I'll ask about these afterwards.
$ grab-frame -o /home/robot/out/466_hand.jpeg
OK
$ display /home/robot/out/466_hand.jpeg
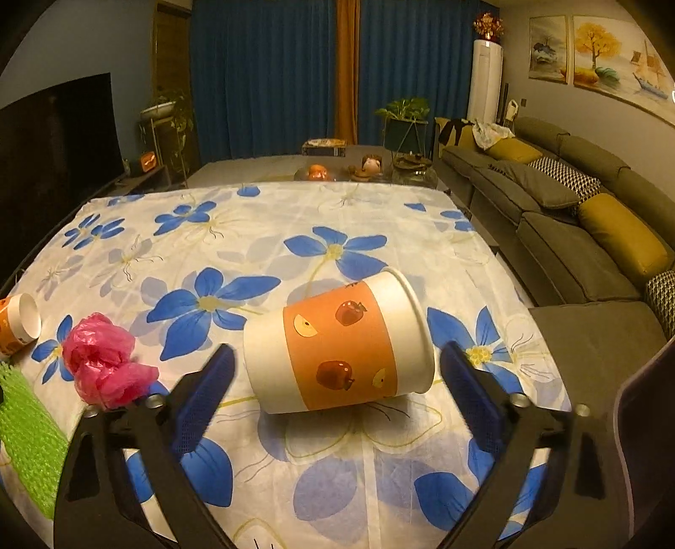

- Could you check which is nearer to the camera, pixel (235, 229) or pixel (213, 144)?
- That's pixel (235, 229).
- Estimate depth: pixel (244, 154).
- It's about 2.73 meters away.
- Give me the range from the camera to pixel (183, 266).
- Looks like 0.22 meters.
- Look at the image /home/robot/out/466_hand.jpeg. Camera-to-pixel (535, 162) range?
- 1.33 meters.
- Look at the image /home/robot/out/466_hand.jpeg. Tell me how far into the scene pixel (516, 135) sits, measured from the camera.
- Pixel (516, 135) sits about 1.75 meters away.
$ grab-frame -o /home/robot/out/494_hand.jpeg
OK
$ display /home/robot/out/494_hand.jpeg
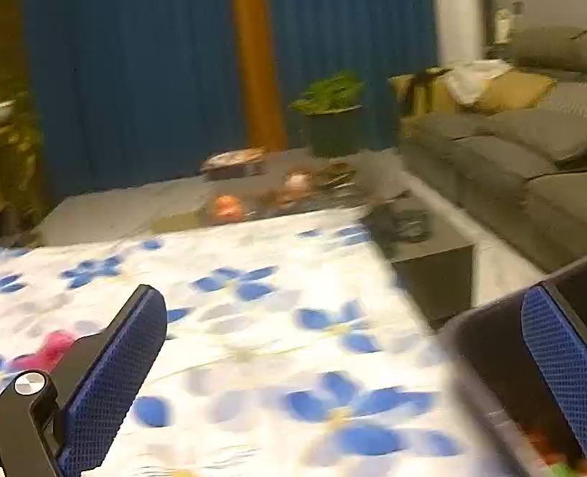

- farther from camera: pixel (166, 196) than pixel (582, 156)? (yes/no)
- Yes
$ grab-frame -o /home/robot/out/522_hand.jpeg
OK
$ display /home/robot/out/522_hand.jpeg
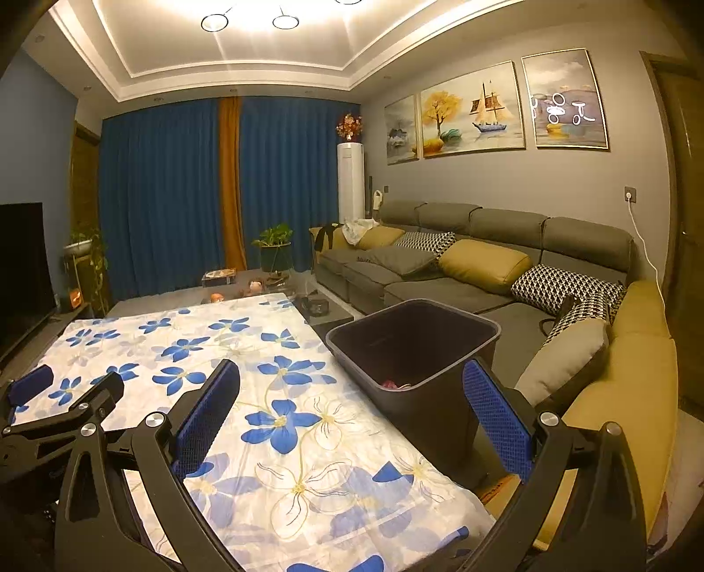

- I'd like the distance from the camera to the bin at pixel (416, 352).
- Roughly 0.56 meters from the viewpoint.
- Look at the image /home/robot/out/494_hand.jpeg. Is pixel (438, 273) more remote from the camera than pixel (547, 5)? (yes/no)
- No
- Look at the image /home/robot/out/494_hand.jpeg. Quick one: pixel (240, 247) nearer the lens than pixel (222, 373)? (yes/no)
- No
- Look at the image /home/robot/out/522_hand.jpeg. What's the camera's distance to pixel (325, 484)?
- 0.22 meters, roughly.
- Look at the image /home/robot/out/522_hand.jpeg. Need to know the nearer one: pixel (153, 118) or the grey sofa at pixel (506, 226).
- The grey sofa at pixel (506, 226) is closest.
